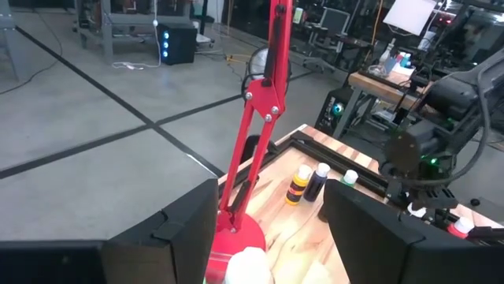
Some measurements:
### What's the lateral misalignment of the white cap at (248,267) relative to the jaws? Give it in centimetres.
1.6 cm left.

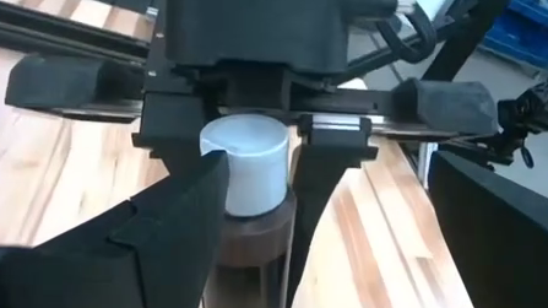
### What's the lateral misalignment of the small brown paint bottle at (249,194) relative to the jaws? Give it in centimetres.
2.5 cm left.

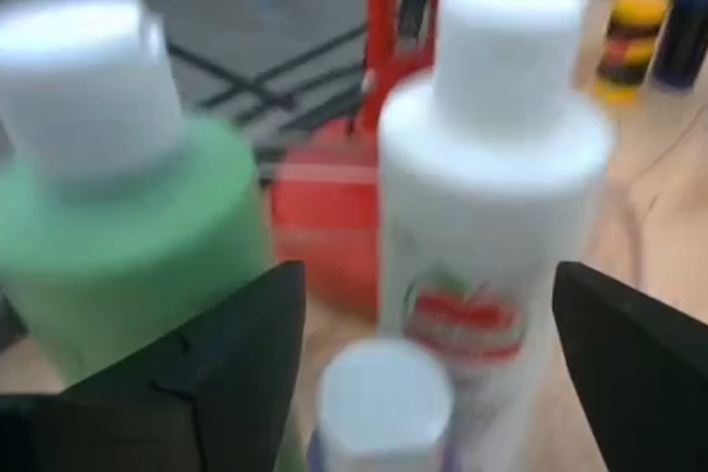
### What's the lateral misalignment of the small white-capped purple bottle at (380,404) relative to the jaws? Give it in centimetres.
1.2 cm left.

